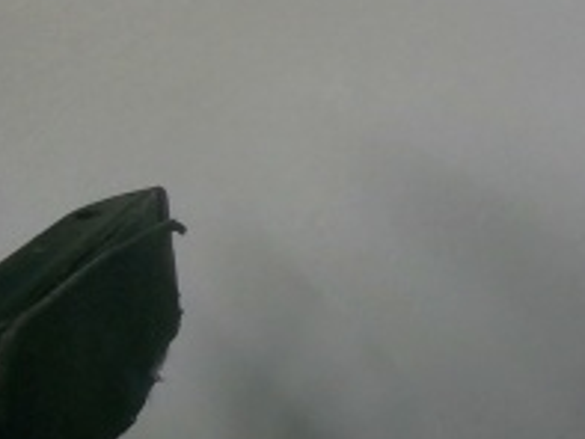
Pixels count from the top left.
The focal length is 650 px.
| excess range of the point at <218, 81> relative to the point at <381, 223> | 3.7 cm |
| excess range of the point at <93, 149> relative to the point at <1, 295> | 10.1 cm |
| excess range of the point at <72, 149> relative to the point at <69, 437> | 10.0 cm |
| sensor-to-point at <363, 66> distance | 16.3 cm |
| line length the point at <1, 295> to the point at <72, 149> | 10.9 cm |
